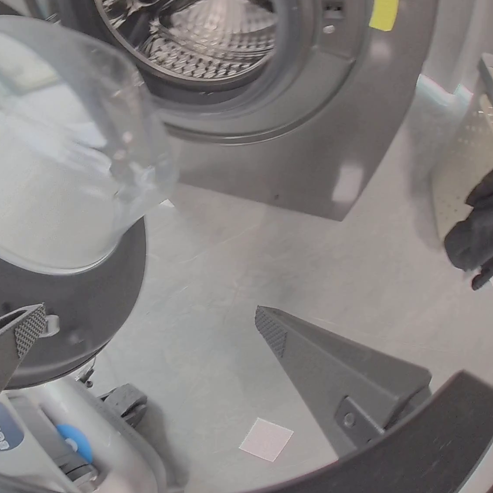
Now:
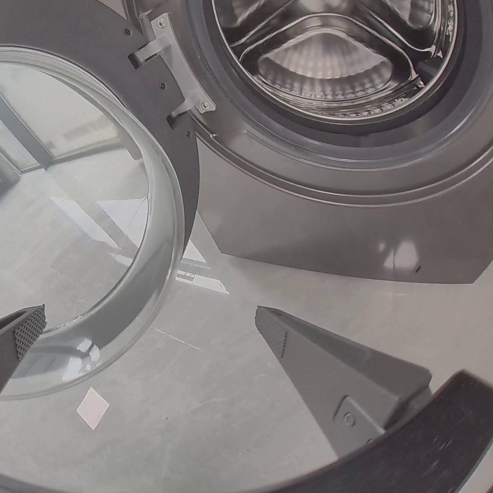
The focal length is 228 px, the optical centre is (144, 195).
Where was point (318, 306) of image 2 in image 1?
[206, 214]
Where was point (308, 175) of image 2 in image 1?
[168, 120]
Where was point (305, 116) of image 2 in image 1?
[172, 76]
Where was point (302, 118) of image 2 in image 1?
[169, 78]
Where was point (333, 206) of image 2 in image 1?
[192, 142]
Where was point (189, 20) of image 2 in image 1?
[70, 26]
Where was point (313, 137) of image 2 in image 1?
[170, 94]
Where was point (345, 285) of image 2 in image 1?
[229, 201]
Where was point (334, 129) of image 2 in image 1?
[191, 87]
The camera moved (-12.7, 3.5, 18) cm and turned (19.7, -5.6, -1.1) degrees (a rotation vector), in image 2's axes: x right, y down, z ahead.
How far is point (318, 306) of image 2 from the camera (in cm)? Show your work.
Match in image 1: (206, 214)
Lens distortion: too large to triangulate
Depth by eye ≈ 36.3 cm
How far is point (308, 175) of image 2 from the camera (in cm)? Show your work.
Match in image 1: (168, 120)
Lens distortion: too large to triangulate
Depth by eye ≈ 26.2 cm
